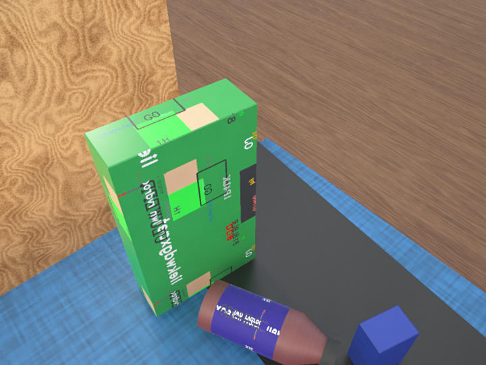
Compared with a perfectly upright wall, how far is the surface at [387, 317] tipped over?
90 deg
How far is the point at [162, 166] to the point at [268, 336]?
194 millimetres
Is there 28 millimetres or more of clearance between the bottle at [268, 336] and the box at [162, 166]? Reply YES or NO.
NO
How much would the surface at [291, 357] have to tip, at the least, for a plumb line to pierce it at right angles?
69 deg
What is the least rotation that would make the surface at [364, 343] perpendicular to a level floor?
0 deg
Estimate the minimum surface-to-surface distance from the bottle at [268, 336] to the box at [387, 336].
10 millimetres
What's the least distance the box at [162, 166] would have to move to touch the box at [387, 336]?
149 millimetres
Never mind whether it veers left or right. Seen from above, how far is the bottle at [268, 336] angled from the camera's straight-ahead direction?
65 deg
